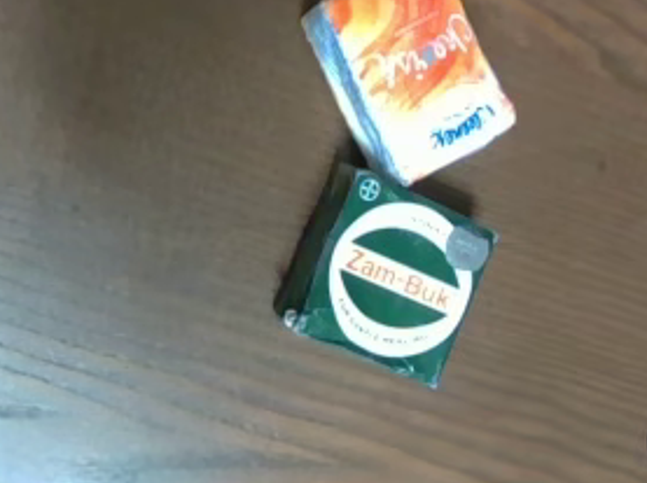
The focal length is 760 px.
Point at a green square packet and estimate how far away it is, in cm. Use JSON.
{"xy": [388, 262], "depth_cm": 26.9}
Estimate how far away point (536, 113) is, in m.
0.32
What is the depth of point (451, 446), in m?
0.30
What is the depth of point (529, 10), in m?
0.31
